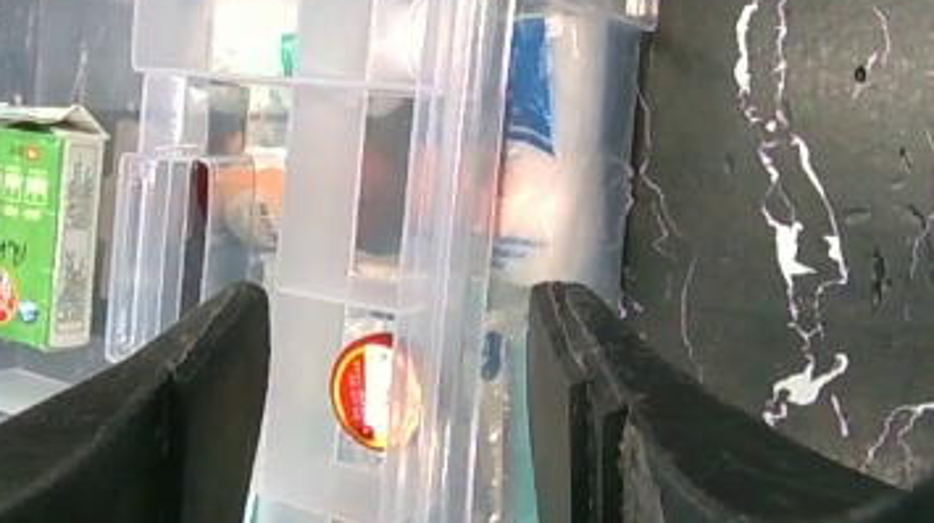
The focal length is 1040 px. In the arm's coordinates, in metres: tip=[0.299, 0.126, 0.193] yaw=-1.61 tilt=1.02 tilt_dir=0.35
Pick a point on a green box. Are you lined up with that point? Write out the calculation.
Green box: pixel (43, 153)
Spot straight below the gripper: (726, 255)
Offset right in the image ≈ -0.140 m
Offset up in the image ≈ 0.028 m
Image right, in the arm's axes = (cos(yaw), sin(yaw)) = (cos(-1.61), sin(-1.61)) = (-0.039, -0.999)
Image up, in the arm's axes = (-sin(yaw), cos(yaw)) = (0.999, -0.039)
Move = offset right · image right + offset up · image up = -0.140 · (-0.039, -0.999) + 0.028 · (0.999, -0.039) = (0.033, 0.139) m
New position = tip + move = (0.299, 0.126) + (0.033, 0.139) = (0.332, 0.265) m
Length of the move = √(0.033² + 0.139²) = 0.143 m
Lined up (within 0.02 m)? 0.143 ≥ 0.02, so no
